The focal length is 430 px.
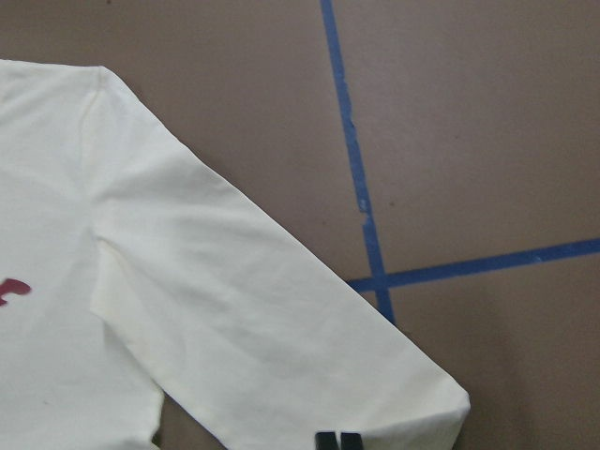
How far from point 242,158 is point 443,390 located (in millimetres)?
222

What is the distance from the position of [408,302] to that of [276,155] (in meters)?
0.151

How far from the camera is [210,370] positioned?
0.299 meters

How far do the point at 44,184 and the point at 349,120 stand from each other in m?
0.256

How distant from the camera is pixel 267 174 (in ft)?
1.119

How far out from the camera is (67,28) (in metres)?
0.407

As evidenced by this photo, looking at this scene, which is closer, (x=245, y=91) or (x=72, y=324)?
(x=72, y=324)

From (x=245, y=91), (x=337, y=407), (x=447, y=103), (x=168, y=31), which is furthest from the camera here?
(x=168, y=31)

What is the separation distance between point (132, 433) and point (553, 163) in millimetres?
354

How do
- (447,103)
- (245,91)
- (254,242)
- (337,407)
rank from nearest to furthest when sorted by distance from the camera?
1. (337,407)
2. (254,242)
3. (447,103)
4. (245,91)

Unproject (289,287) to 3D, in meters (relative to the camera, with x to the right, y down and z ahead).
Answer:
(-0.008, 0.045, 0.305)

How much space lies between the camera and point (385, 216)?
321 millimetres

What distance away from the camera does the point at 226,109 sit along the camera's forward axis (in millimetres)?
362

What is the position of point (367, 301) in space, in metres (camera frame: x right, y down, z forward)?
(0.047, 0.056, 0.310)

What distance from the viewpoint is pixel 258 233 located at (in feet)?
1.031

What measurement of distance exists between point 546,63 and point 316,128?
0.186m

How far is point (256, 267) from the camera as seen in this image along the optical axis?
311 mm

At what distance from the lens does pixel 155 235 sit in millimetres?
325

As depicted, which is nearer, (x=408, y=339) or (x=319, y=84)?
(x=408, y=339)

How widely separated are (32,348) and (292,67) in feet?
0.975

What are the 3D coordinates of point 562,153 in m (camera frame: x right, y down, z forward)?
(0.191, -0.051, 0.316)

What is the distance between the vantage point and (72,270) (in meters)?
0.333

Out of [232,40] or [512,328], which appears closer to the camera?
[512,328]
